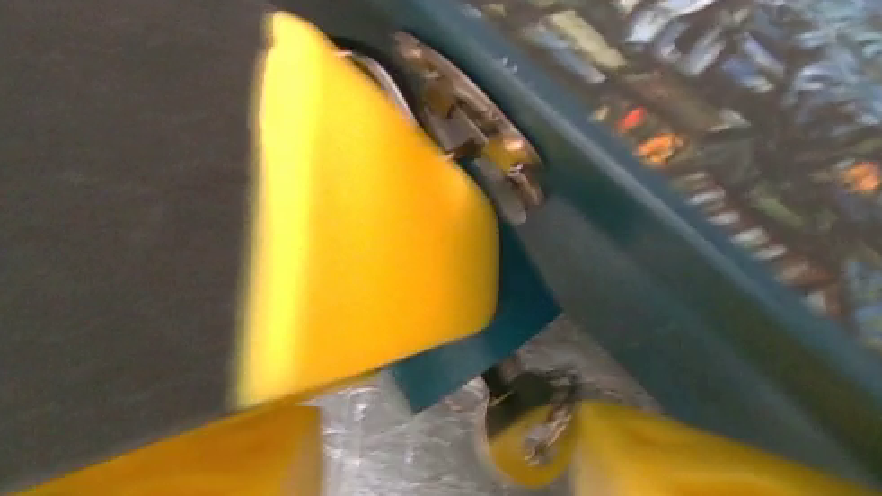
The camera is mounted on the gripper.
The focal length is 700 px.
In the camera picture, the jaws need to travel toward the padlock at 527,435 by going down.
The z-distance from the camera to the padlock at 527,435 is 5 inches.
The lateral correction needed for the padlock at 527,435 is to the right.
